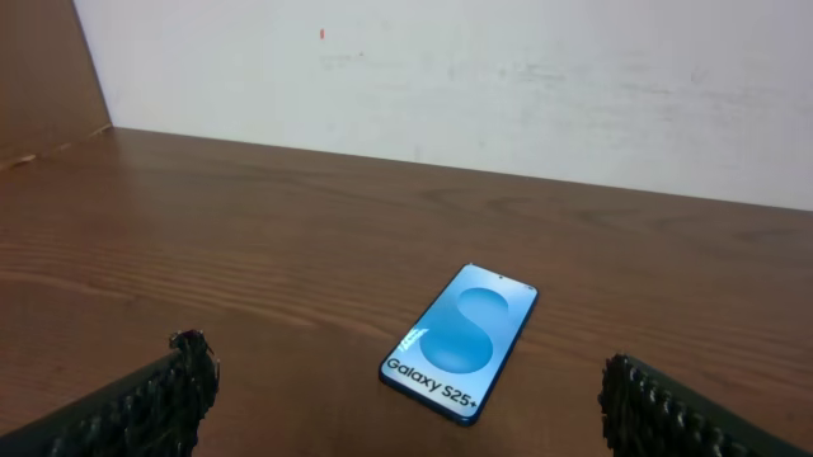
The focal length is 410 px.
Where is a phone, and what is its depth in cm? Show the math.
Position in the image: (441, 367)
Edges: (420, 317), (505, 359)
Span in the image = √((505 − 420)² + (359 − 317)²) = 95 px
True span ≈ 7.3 cm
Distance from the camera = focal length × true span / span in the image = 410 × 7.3 / 95 = 31.5 cm
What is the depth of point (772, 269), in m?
0.447
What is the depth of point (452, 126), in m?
0.578
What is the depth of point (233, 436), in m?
0.246
